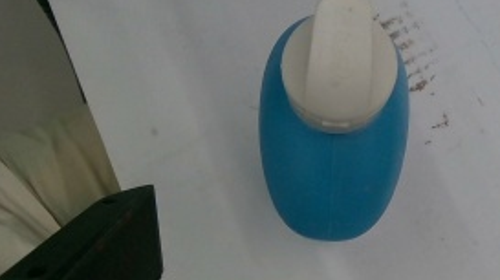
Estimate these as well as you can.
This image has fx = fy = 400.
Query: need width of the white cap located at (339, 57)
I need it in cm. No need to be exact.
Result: About 3 centimeters
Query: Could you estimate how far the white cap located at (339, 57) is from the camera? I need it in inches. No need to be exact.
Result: About 4 inches
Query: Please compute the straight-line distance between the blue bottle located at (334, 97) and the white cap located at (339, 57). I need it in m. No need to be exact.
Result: About 0.01 meters
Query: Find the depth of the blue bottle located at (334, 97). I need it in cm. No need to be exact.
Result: About 11 centimeters
